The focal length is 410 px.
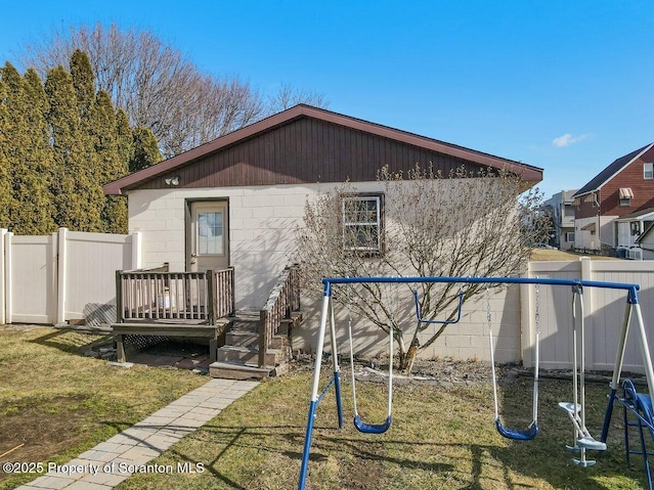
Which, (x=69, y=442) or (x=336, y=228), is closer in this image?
(x=69, y=442)

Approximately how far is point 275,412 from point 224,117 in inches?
880

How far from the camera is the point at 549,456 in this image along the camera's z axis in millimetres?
3887

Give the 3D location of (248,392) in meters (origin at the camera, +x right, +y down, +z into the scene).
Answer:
(-1.07, 2.00, 5.61)

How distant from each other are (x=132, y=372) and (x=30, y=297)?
15.6ft

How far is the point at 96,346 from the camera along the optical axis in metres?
7.80

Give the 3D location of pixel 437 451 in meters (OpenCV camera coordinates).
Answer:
(1.06, 1.99, 3.97)

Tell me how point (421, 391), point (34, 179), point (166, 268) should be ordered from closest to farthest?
point (421, 391), point (166, 268), point (34, 179)

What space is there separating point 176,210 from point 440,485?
6827mm

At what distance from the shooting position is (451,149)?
7.12 m

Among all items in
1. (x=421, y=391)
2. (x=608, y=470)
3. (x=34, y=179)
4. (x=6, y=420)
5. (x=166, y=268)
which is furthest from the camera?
(x=34, y=179)

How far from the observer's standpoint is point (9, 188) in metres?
10.5

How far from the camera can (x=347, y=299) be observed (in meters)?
6.60

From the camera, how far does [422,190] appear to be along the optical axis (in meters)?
7.17

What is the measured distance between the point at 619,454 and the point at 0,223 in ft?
42.1

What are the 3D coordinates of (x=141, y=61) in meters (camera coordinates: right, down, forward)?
(-9.46, -9.36, 21.11)

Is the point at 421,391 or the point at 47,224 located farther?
the point at 47,224

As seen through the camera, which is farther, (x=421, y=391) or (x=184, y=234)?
(x=184, y=234)

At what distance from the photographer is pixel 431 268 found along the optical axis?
21.6 ft

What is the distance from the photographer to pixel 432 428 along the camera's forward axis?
4.51 metres

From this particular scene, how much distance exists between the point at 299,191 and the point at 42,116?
363 inches

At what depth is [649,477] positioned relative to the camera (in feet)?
10.1

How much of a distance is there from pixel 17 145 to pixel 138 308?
7398 mm
